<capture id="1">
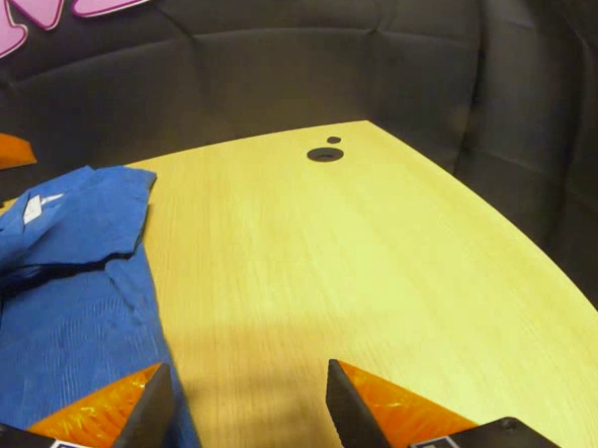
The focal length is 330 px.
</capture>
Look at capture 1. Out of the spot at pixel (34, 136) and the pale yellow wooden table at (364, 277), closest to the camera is the pale yellow wooden table at (364, 277).
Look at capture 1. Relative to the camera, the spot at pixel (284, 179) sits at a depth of 428 millimeters.
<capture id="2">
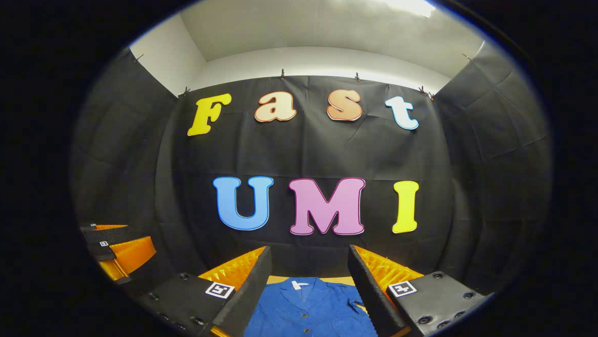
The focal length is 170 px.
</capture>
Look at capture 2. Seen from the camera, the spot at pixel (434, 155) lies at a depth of 755 millimeters.
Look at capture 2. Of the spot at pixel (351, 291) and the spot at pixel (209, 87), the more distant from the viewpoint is the spot at pixel (209, 87).
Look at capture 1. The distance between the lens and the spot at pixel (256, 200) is 386 millimeters.
